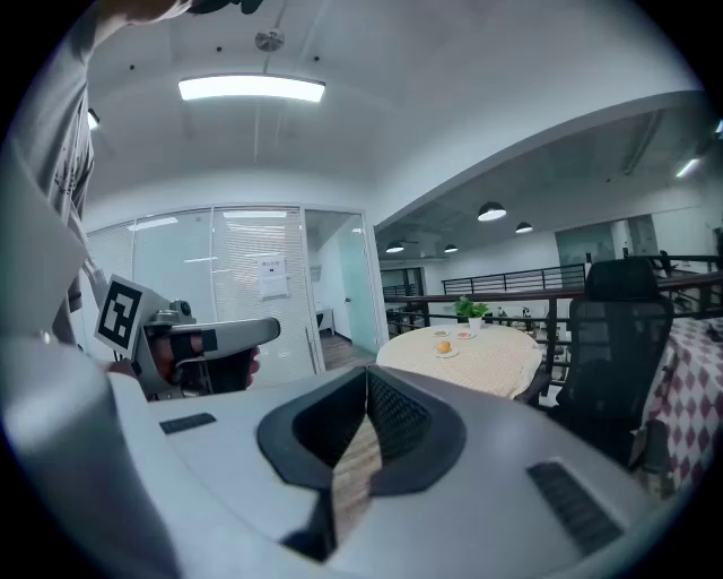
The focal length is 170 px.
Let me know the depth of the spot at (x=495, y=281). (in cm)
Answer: It's roughly 577 centimeters from the lens.
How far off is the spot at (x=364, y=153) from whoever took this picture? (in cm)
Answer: Maybe 267 centimeters.
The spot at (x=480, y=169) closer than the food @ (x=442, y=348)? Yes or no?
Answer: no
